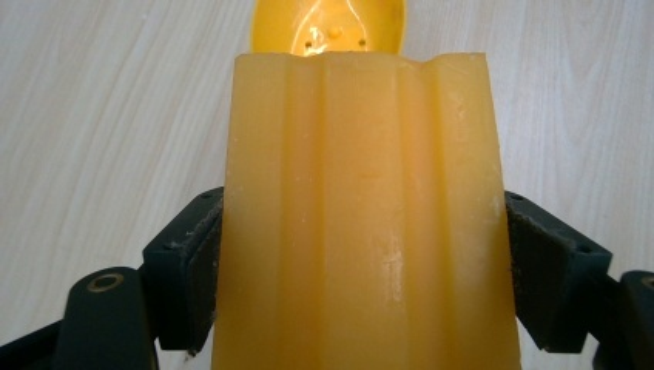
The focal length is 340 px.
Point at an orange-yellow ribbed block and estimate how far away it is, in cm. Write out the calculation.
Location: (364, 275)
Endpoints: (224, 211), (503, 211)
Apparent size = 503 - 224 = 279 px
True size: about 6.4 cm
Depth = focal length * true size / apparent size = 340 * 6.4 / 279 = 7.8 cm
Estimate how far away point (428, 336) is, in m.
0.071
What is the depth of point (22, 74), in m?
0.248
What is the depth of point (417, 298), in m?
0.072
